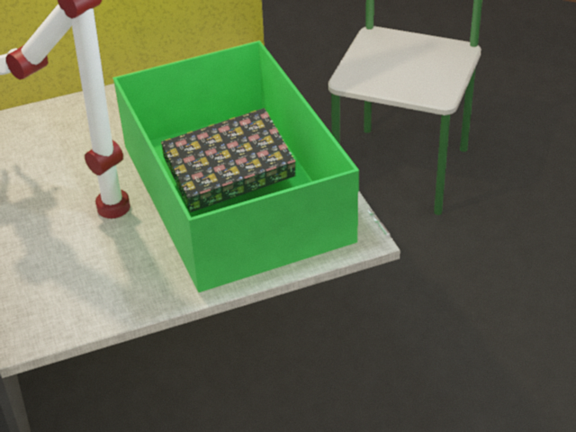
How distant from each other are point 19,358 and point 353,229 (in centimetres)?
80.5

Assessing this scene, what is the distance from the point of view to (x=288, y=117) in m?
2.687

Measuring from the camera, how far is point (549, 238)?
3.569m

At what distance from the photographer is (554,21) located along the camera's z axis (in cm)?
461.5

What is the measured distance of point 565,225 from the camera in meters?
3.614

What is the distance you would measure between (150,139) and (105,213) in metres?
0.324

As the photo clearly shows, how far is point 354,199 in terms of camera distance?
2.385 metres

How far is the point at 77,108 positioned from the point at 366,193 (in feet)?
4.053

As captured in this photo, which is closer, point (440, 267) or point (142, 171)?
point (142, 171)

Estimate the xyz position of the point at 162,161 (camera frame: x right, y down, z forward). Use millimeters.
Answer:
(-328, -142, 2733)

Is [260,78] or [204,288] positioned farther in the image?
[260,78]

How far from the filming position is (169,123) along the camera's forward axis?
9.170ft

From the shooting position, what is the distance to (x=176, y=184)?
2.555 metres

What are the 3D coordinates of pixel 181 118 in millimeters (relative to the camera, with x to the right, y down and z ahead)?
(-285, -261, 2799)

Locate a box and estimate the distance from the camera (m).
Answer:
[228,159], 2.534 m

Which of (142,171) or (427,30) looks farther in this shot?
(427,30)

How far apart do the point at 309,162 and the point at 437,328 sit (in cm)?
90.9

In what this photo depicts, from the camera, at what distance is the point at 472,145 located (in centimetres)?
396.9
